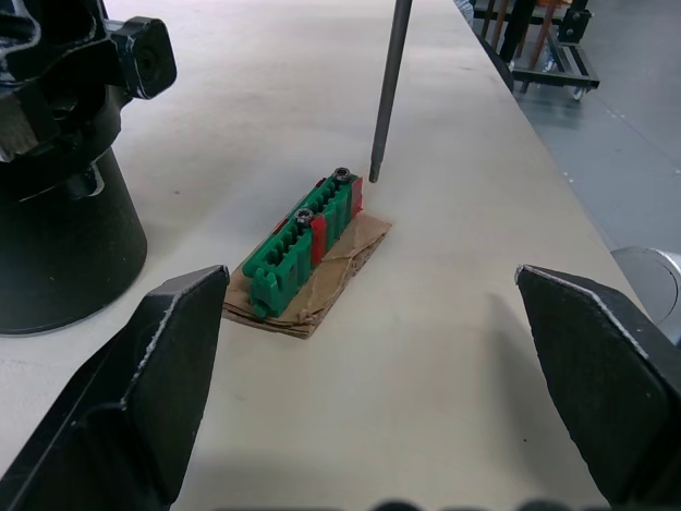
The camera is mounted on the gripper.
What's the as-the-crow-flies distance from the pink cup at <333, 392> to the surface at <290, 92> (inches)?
I can't see the pink cup here.
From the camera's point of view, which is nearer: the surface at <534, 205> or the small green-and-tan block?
The small green-and-tan block
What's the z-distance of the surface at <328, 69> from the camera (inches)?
8.6 inches
